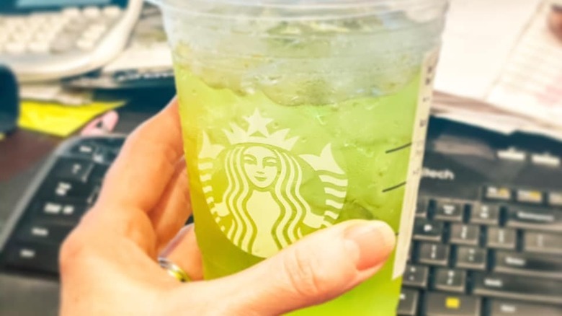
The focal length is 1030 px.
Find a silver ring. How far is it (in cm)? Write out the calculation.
Pixel: (174, 270)
Endpoints: (158, 258), (189, 281)
Span in pixels = sqrt((189 - 158)**2 + (281 - 258)**2) = 39 px
Actual span ~ 1.3 cm
Depth = focal length * actual span / span in pixels = 1030 * 1.3 / 39 = 34.3 cm
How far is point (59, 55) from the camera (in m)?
0.490
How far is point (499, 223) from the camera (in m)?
0.371
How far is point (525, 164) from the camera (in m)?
0.410
